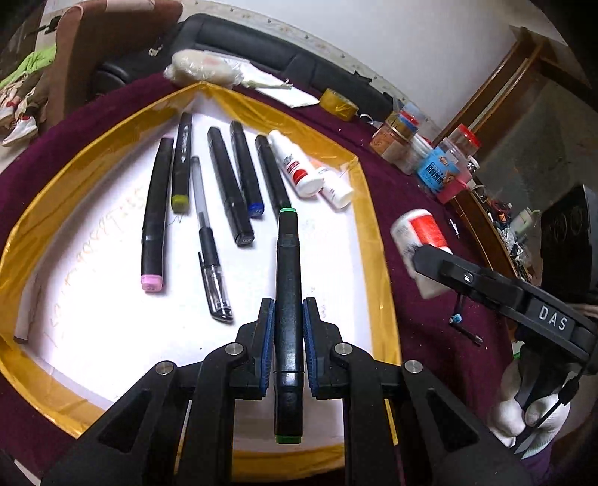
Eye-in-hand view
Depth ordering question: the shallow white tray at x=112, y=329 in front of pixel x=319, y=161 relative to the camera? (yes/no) Yes.
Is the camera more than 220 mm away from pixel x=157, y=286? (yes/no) No.
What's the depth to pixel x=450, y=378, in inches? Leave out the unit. 7.7
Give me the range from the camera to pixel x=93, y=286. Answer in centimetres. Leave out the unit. 9.4
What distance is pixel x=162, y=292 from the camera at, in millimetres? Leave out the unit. 116
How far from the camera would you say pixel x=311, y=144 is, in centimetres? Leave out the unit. 27.3
